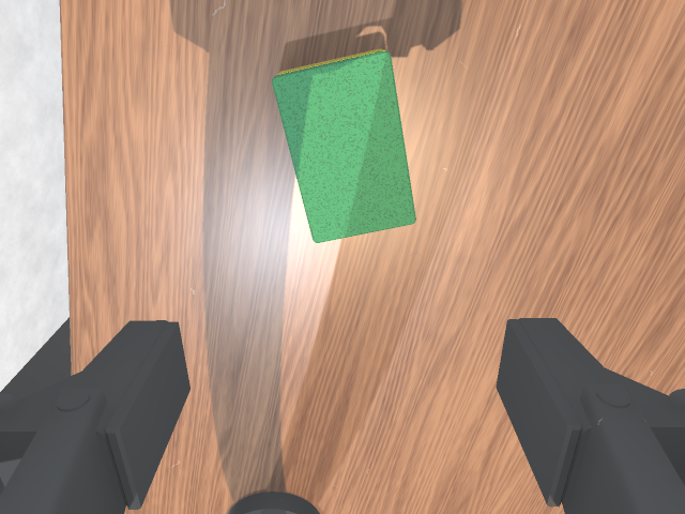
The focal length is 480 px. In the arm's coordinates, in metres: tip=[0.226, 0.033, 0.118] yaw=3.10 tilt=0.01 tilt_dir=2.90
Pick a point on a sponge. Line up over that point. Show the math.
Sponge: at (347, 145)
Where the gripper would land: (338, 154)
Error right in the image: about 0.005 m
Error up in the image: about 0.005 m
Image right, in the arm's axes = (cos(yaw), sin(yaw)) = (cos(3.10), sin(3.10)) = (-0.999, 0.042)
Image up, in the arm's axes = (-sin(yaw), cos(yaw)) = (-0.042, -0.999)
Move = error right * image right + error up * image up = 0.005 * (-0.999, 0.042) + 0.005 * (-0.042, -0.999) = (-0.005, -0.005) m
New position = tip + move = (0.226, 0.033) + (-0.005, -0.005) = (0.221, 0.028) m
Length of the move = sqrt((-0.005)^2 + (-0.005)^2) = 0.007 m
Lined up already (within 0.02 m)? 0.007 < 0.02, so yes
